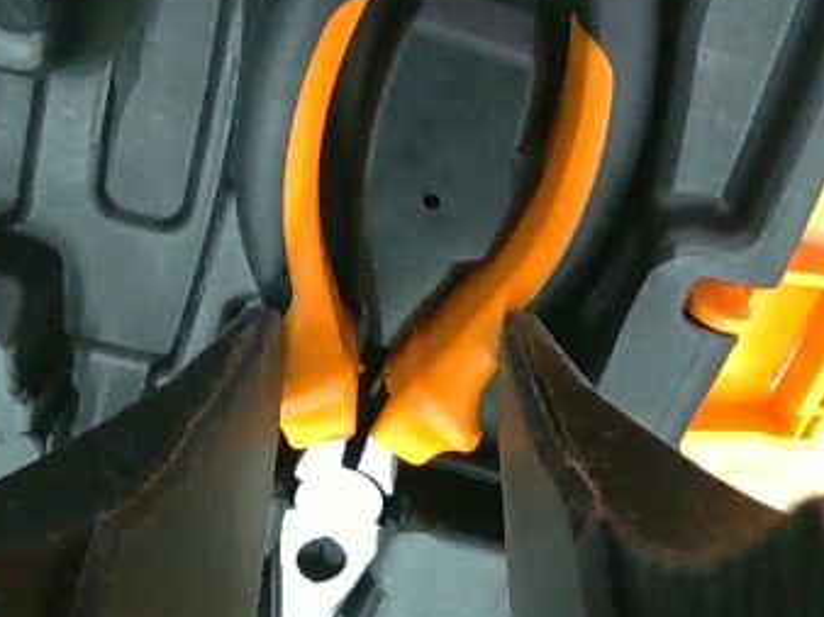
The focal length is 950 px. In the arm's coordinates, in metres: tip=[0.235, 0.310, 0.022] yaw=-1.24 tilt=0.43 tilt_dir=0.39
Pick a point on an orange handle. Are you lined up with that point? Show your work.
Orange handle: at (440, 374)
Where the gripper would land: (388, 333)
Offset right in the image ≈ 0.008 m
Offset up in the image ≈ -0.004 m
Image right, in the arm's axes = (cos(yaw), sin(yaw)) = (cos(-1.24), sin(-1.24)) = (0.325, -0.946)
Image up, in the arm's axes = (-sin(yaw), cos(yaw)) = (0.946, 0.325)
Move = offset right · image right + offset up · image up = 0.008 · (0.325, -0.946) + (-0.004) · (0.946, 0.325) = (-0.001, -0.009) m
New position = tip + move = (0.235, 0.310) + (-0.001, -0.009) = (0.234, 0.301) m
Length of the move = √((-0.001)² + (-0.009)²) = 0.009 m
Lined up (within 0.02 m)? 0.009 < 0.02, so yes
